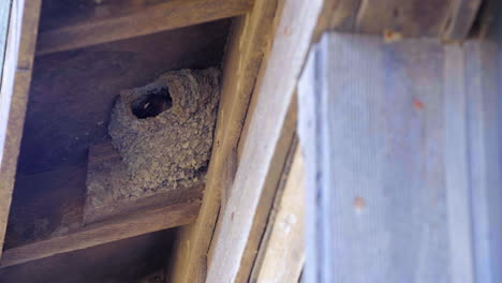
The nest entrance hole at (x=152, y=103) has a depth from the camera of 127.8 centimeters.
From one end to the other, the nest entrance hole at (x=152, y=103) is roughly 4.7 centimeters.
